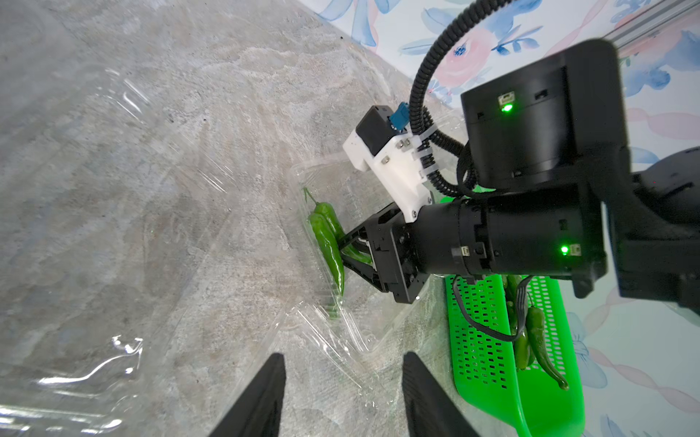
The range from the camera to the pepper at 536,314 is 36.3 cm.
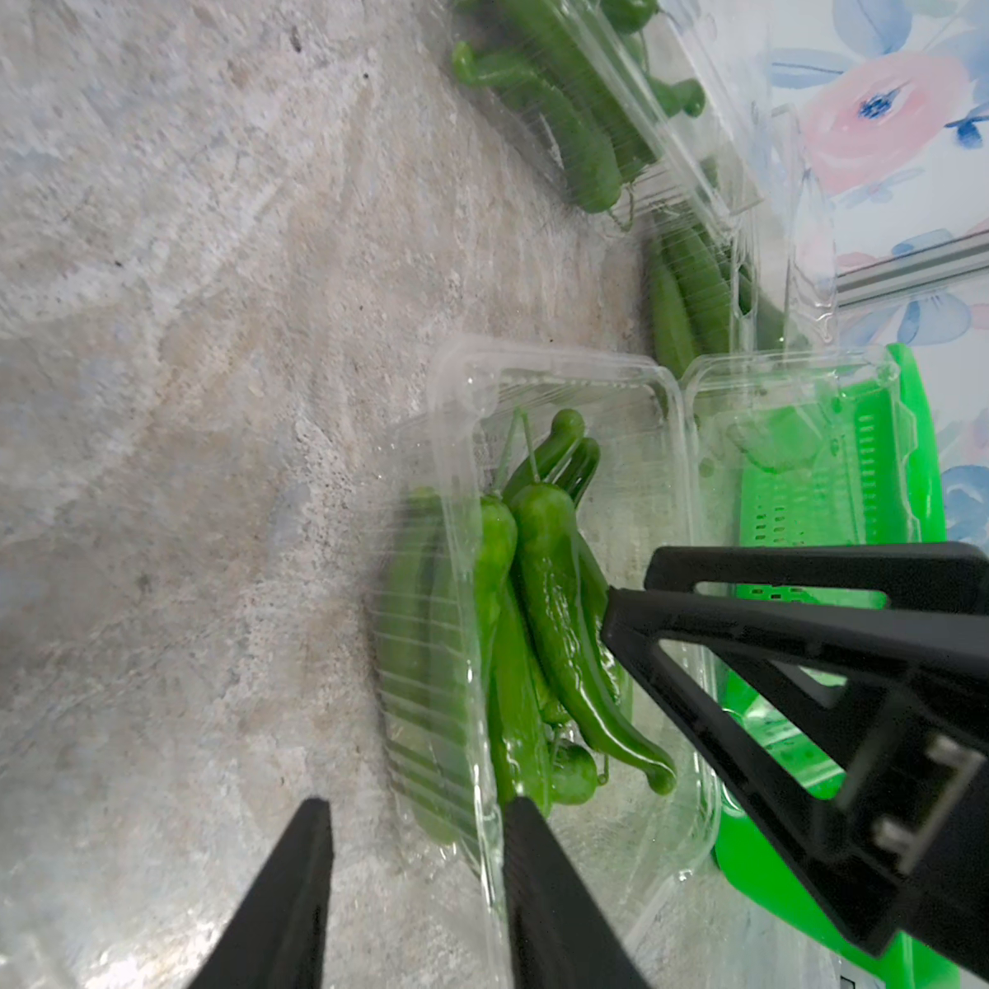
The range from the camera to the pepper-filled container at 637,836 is 27.8 cm.
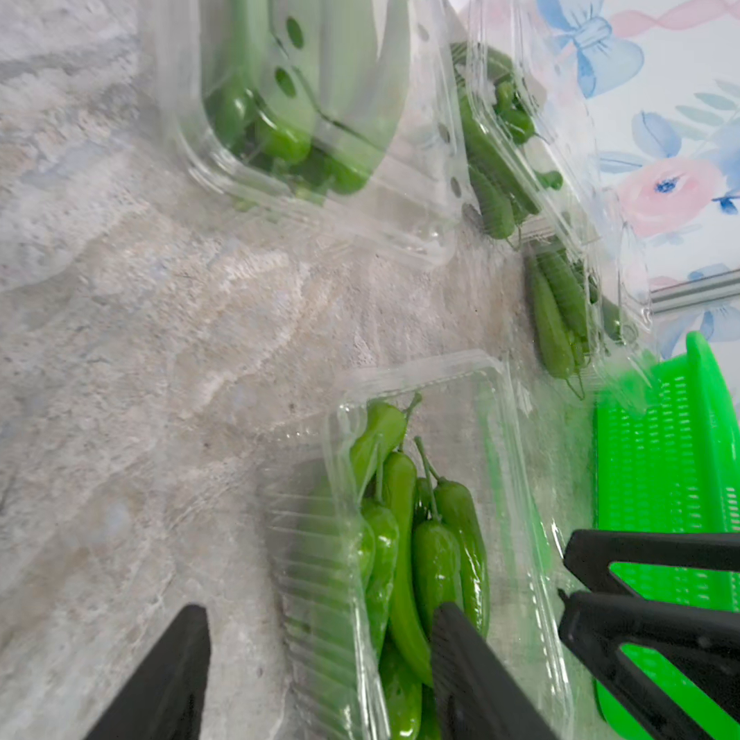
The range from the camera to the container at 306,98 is 12.5 cm.
